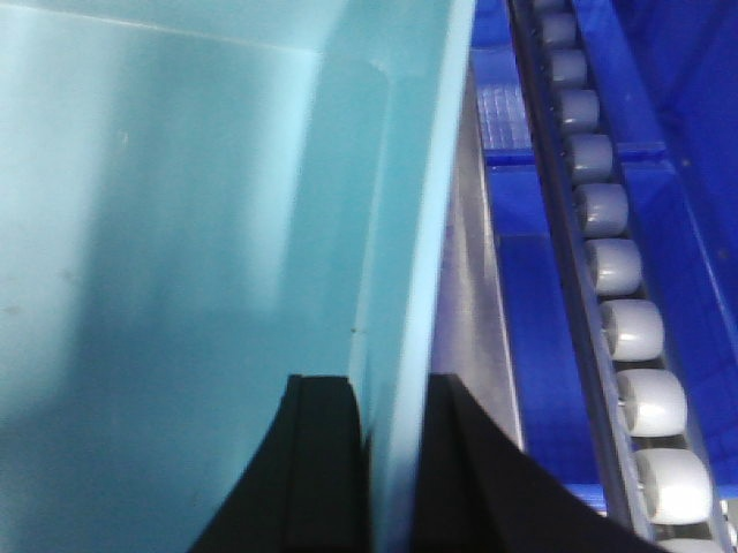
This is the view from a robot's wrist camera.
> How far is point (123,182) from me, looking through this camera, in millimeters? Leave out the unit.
203
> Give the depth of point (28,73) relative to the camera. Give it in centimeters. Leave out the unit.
20.6
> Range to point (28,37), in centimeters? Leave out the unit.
20.8
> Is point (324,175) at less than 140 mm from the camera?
nope
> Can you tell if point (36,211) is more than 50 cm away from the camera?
nope
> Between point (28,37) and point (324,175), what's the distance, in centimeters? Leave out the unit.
11.8
